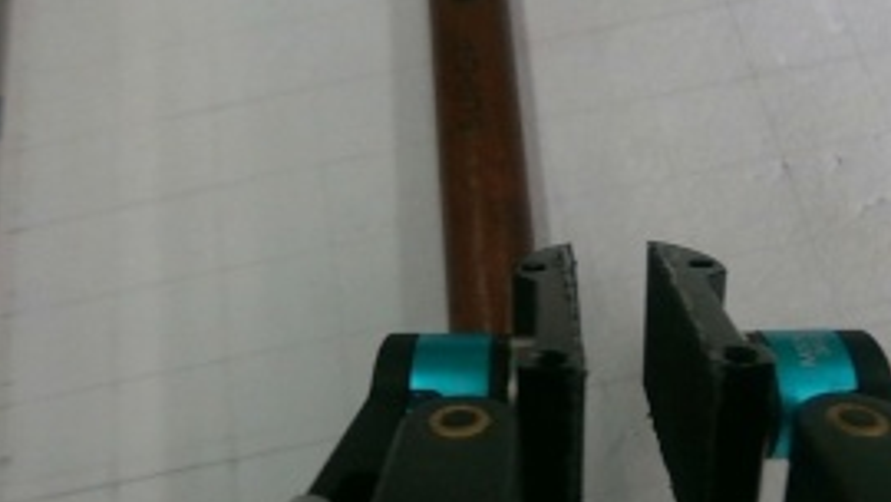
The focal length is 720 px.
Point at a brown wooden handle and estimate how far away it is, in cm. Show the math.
Pixel: (473, 41)
Opposite edges: (437, 122), (519, 116)
Span in pixels = √((519 − 437)² + (122 − 116)²) = 82 px
Real span ≈ 1.6 cm
Depth = focal length × real span / span in pixels = 720 × 1.6 / 82 = 14.0 cm
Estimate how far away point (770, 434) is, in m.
0.074
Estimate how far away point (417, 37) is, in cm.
16.4
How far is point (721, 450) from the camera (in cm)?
7.3
